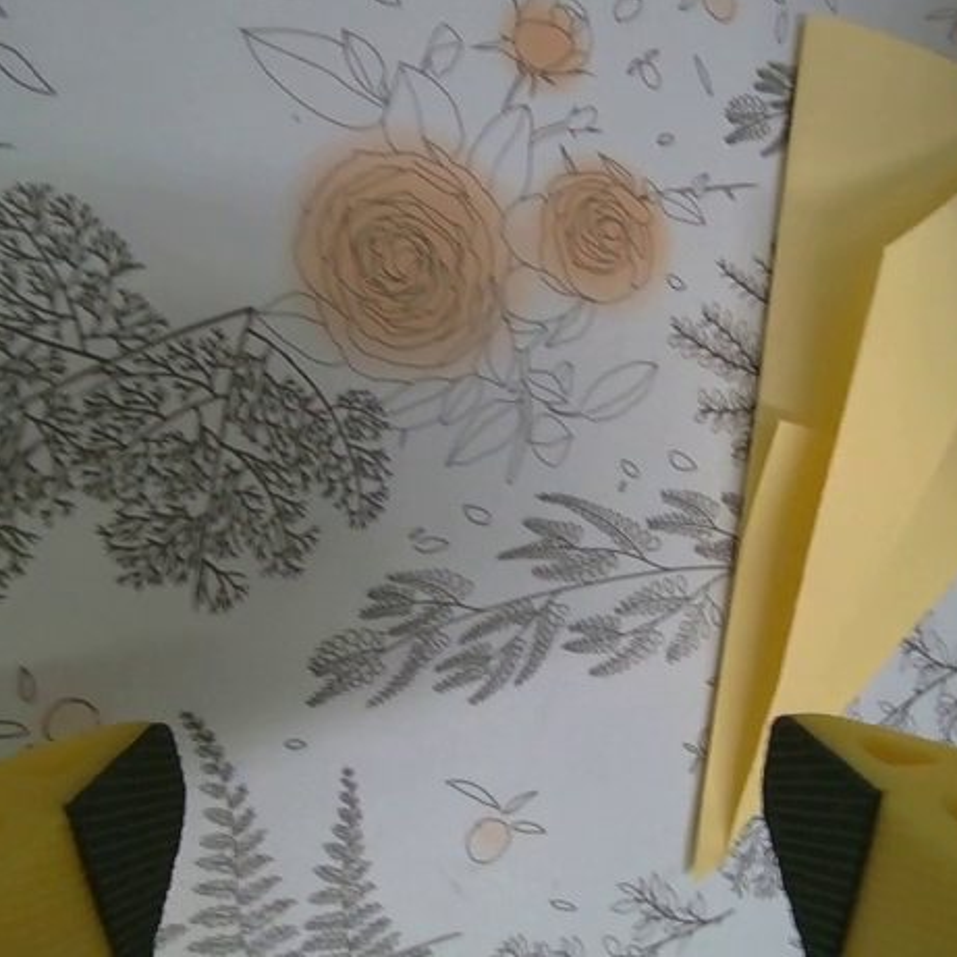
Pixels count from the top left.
fingertip aim correction toward the orange rose @ column 399, row 241 (meters): left: 0.01, then up: 0.04
the yellow paper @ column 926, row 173 L/R of the gripper: right
TCP vertical move in camera frame for the yellow paper: up
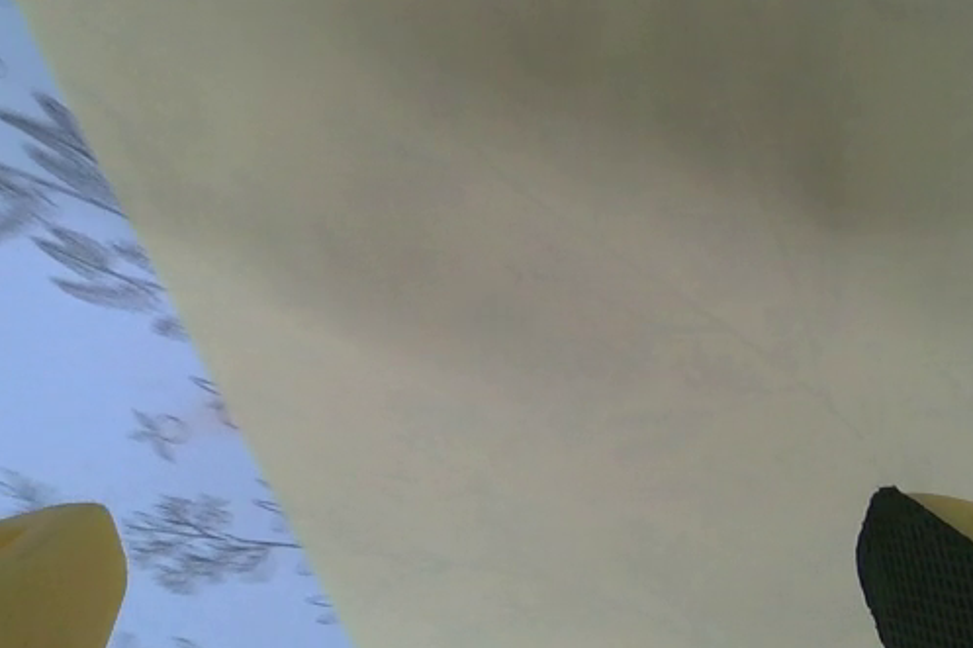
fingertip aim correction toward the paper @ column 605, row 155 (meters): right: 0.02, then up: 0.03
